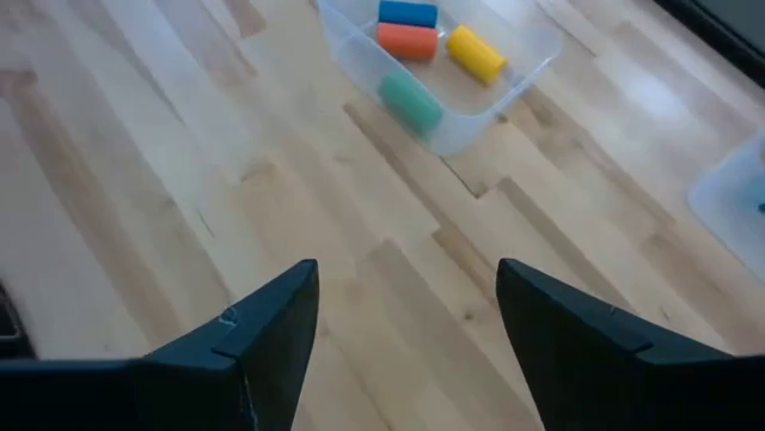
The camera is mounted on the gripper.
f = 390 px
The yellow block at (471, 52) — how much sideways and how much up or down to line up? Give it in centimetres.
I'd say 7.9 cm right and 7.1 cm up.
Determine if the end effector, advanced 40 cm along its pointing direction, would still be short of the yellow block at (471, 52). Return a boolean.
False
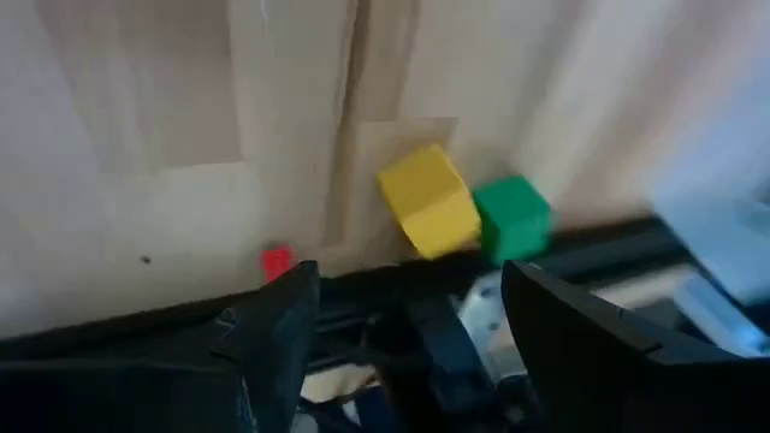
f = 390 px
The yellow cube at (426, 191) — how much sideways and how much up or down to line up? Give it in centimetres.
I'd say 0.7 cm right and 0.5 cm up.
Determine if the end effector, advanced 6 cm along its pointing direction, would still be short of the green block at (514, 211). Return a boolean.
True
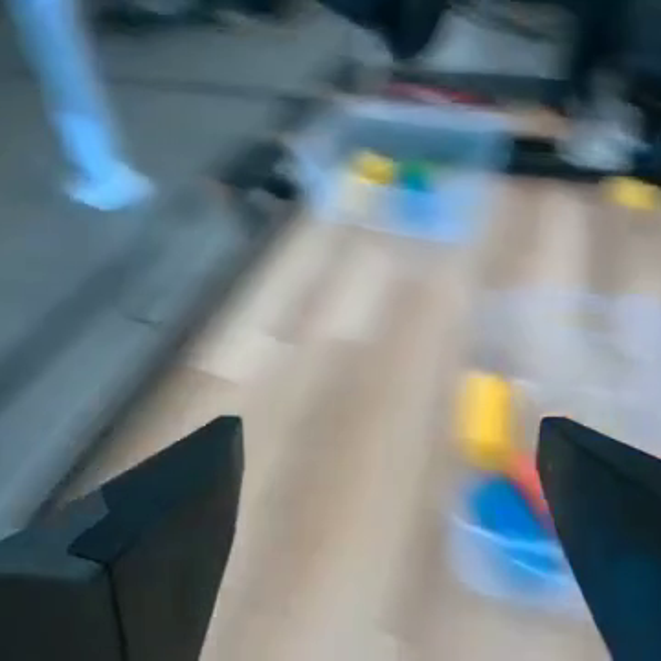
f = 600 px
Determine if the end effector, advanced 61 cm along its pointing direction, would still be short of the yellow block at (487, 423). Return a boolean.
False
